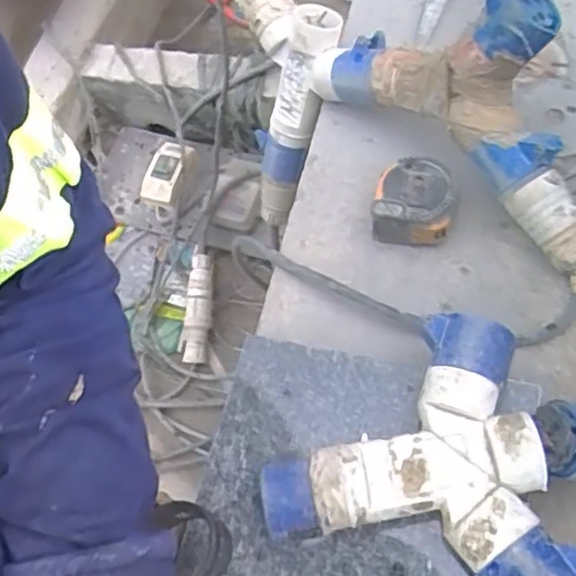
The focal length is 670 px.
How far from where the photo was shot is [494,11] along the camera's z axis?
0.45m

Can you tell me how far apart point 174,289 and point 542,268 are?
3.145 feet

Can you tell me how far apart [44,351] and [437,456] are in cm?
23.8

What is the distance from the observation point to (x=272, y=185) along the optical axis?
0.73 meters

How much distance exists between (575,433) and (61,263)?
31.3cm

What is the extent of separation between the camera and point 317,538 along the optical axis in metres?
0.46

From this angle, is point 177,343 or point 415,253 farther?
point 177,343

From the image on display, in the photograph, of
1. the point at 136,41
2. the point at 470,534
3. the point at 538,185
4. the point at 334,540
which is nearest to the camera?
the point at 470,534

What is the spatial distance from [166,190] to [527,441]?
111.1cm

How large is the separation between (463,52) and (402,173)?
0.363 ft

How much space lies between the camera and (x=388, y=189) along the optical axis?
54.6 cm

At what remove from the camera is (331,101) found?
0.63 meters

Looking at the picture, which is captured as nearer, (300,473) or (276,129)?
(300,473)

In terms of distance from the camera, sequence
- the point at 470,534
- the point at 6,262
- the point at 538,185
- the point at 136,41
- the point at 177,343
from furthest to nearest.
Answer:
the point at 136,41
the point at 177,343
the point at 538,185
the point at 470,534
the point at 6,262

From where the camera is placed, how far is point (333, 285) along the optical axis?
0.55m

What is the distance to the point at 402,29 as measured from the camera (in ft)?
2.29

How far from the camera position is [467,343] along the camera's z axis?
1.433 ft

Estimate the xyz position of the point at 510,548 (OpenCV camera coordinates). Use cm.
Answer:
(12.6, 14.7, 38.2)

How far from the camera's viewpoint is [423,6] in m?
0.68

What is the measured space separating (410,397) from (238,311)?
0.90m

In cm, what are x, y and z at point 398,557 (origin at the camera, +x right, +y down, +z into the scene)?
(7.0, 17.1, 43.7)

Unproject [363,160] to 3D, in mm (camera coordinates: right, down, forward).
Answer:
(70, -118, 614)
